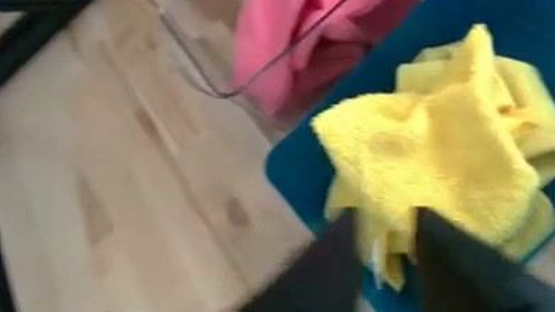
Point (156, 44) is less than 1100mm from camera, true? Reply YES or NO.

YES.

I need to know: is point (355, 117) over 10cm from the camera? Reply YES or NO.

YES.

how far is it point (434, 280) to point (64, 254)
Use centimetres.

51.2cm.

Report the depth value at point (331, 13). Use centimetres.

35.4cm.

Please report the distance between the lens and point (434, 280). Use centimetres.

8.2cm.

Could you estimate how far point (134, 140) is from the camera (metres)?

0.539m.

